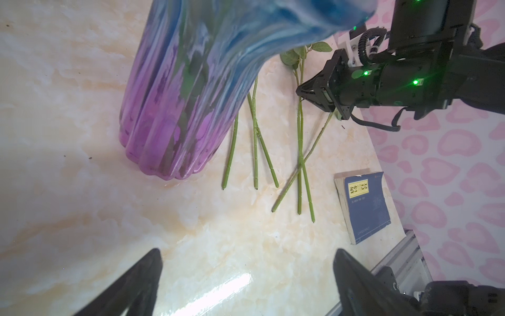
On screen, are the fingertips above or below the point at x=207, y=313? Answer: above
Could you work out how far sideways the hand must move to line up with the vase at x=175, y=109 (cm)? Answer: 4.7 left
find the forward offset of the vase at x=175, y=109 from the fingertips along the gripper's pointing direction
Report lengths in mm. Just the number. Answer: 63
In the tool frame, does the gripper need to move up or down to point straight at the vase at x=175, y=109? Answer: up
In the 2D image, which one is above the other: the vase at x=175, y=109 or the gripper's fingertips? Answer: the vase at x=175, y=109
